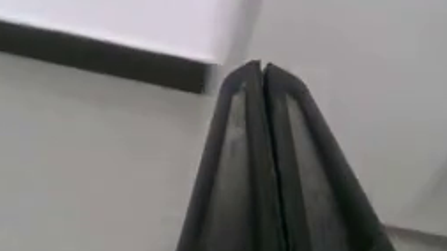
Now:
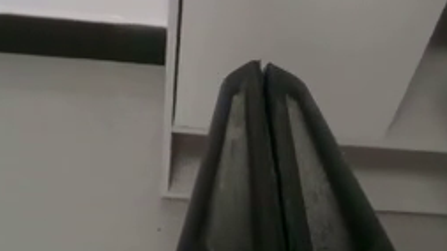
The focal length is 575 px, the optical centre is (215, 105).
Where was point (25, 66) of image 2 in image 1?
[74, 81]
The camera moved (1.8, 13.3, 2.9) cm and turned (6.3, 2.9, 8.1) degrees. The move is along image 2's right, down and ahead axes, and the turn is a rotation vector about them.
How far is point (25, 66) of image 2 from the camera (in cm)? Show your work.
Match in image 1: (74, 81)
Lens distortion: small
With the camera's turn undone = (74, 81) rotated by (-6.3, -2.9, -8.1) degrees = (45, 167)
Shift in y = 167 - 66 = 101 px
Pixels from centre = 167 - 105 = 62 px
Depth = (focal length × move down - pixels from centre × move ahead) / shift = (575 × 13.3 - 62 × 2.9) / 101 = (7647.5 - 179.8) / 101 = 7467.7 / 101 = 73.9 cm
